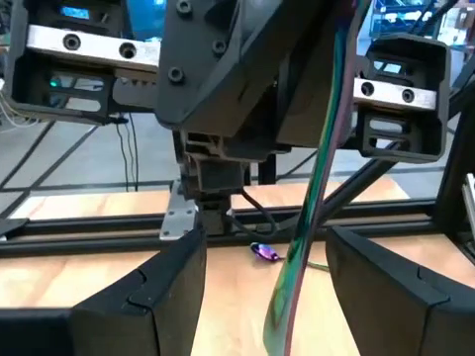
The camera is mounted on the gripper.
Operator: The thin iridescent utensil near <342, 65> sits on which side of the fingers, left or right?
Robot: Right.
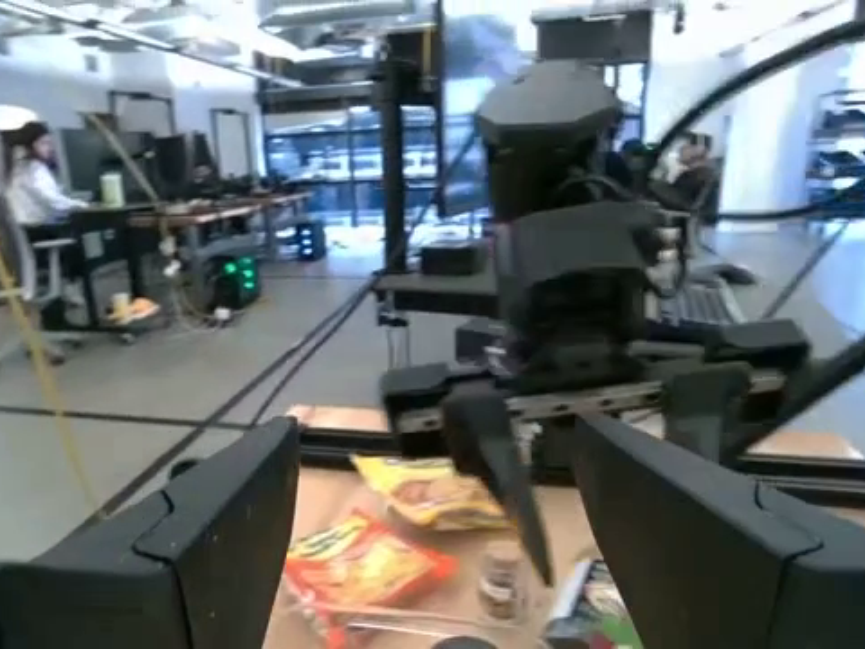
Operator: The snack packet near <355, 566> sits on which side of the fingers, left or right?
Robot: Left.
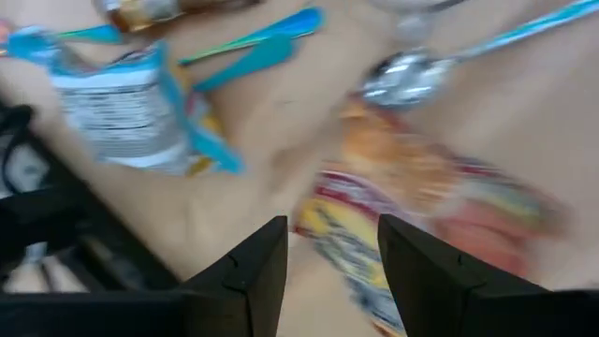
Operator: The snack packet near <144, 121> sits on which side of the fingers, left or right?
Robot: Left.
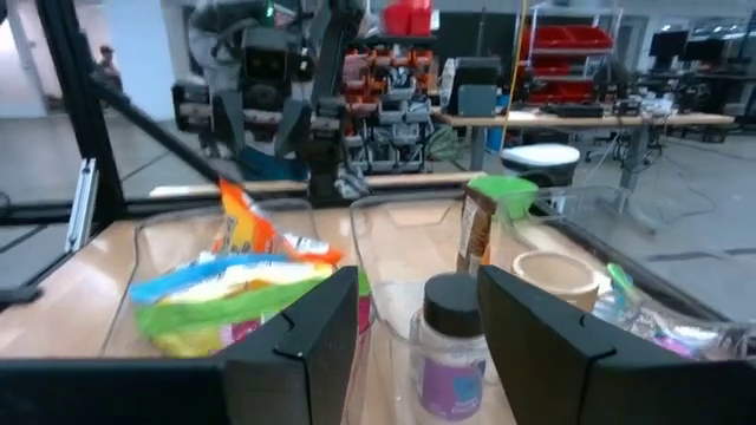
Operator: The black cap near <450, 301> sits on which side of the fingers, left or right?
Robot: Right.
